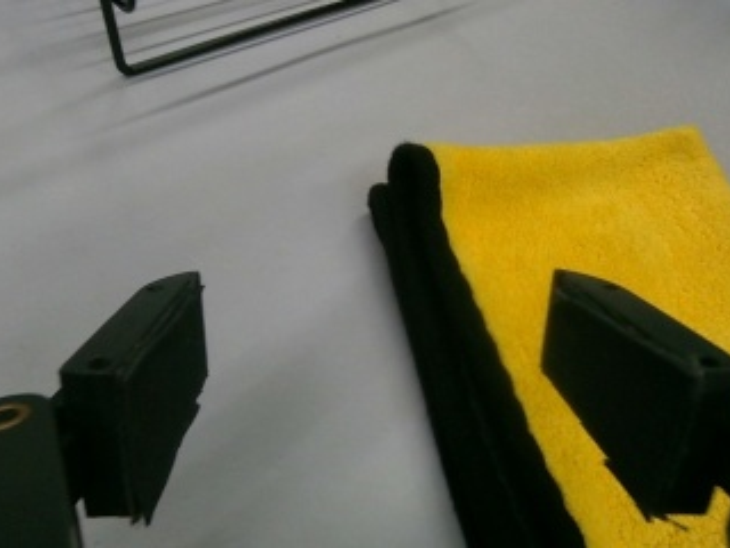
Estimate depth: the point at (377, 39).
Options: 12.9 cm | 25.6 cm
25.6 cm

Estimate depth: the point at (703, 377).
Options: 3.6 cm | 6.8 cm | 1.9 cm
6.8 cm

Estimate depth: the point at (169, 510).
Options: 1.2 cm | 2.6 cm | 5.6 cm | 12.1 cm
12.1 cm

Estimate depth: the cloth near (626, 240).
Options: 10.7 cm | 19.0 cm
19.0 cm

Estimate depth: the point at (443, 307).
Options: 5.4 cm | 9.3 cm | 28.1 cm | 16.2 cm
16.2 cm

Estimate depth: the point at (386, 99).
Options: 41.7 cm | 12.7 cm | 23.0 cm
23.0 cm

